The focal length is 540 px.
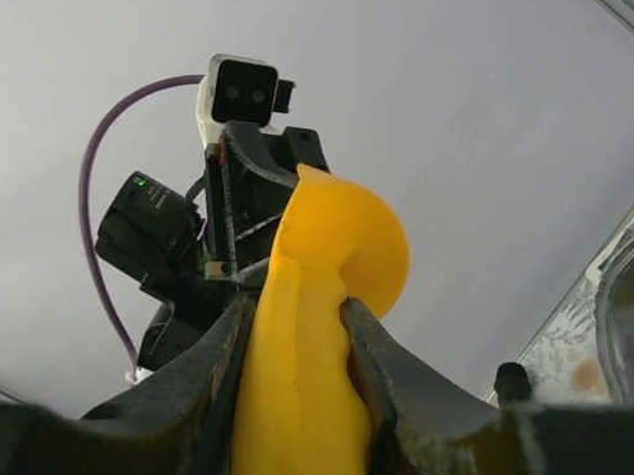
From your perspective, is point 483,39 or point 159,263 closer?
point 159,263

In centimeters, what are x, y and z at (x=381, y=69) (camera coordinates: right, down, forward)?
(9.4, -24.8, 79.7)

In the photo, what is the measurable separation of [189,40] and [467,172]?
46.0 cm

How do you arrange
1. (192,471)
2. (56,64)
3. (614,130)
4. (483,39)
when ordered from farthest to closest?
1. (614,130)
2. (483,39)
3. (56,64)
4. (192,471)

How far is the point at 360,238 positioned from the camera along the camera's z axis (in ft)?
0.58

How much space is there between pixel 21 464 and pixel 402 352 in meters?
0.08

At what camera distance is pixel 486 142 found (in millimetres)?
838

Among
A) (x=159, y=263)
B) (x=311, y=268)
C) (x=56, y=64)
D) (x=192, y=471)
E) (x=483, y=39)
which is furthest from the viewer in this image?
(x=483, y=39)

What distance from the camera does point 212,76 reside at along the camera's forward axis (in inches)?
13.94

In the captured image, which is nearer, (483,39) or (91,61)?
(91,61)

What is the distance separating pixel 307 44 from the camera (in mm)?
779

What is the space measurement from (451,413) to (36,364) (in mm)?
914

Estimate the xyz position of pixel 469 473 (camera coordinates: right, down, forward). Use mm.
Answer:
(13, 21, 47)

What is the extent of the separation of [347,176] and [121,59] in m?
0.37

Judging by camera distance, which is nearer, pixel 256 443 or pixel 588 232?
pixel 256 443

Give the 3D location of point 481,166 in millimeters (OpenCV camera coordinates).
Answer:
(254, -110, 845)

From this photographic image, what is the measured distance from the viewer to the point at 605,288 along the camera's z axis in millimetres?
327

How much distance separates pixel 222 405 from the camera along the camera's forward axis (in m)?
0.09

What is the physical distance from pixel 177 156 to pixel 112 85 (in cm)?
13.4

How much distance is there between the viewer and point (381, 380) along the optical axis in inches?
3.44

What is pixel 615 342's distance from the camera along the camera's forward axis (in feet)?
1.05

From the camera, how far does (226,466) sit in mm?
89
